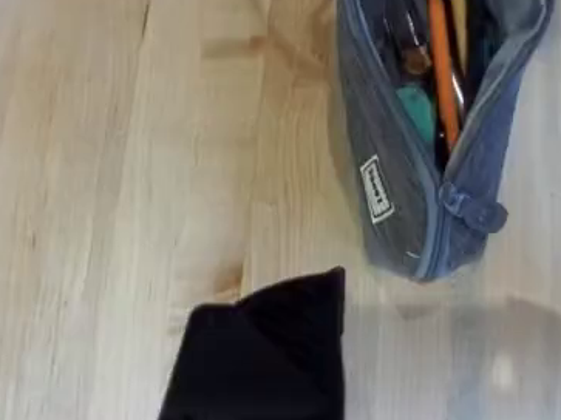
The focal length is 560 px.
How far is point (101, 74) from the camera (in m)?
0.406
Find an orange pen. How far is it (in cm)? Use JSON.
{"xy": [436, 6], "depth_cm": 36.6}
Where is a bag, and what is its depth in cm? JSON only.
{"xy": [433, 210], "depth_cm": 29.6}
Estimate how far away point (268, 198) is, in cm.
38.3
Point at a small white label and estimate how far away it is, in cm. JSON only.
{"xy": [380, 207], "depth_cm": 33.3}
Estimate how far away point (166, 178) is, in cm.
38.9
